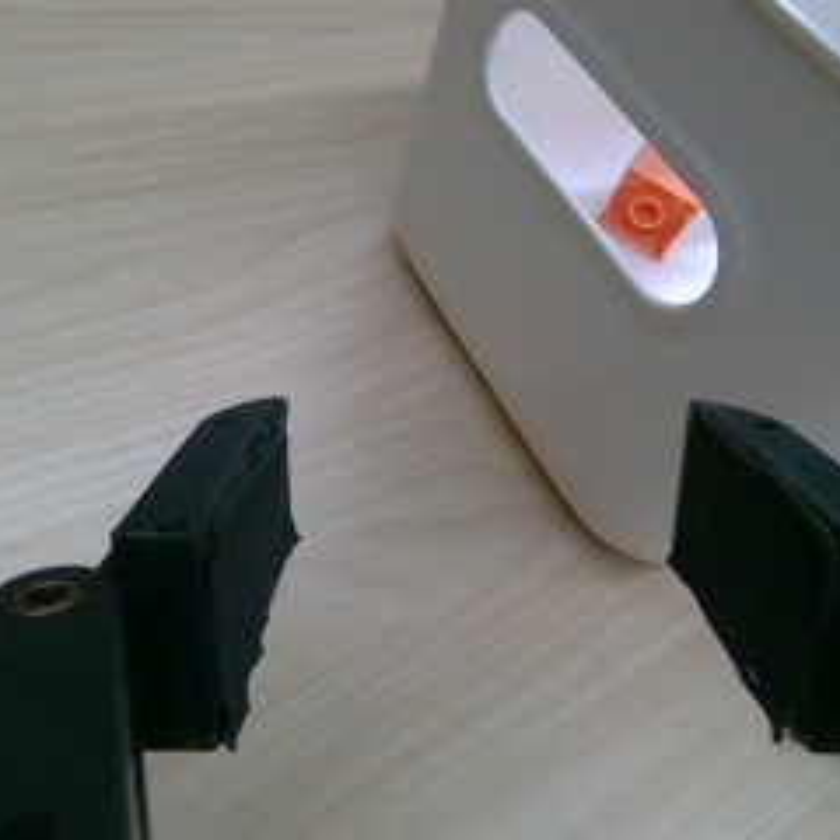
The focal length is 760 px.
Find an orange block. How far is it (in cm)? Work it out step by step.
Pixel: (652, 208)
Opposite edges: (621, 184), (683, 230)
Apparent span = sqrt((683 - 621)**2 + (230 - 184)**2) = 77 px
Real span ~ 3.1 cm
Depth = focal length * real span / apparent span = 760 * 3.1 / 77 = 30.6 cm
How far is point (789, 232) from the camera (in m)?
0.136
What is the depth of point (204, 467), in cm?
8.2
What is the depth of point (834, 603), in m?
0.071
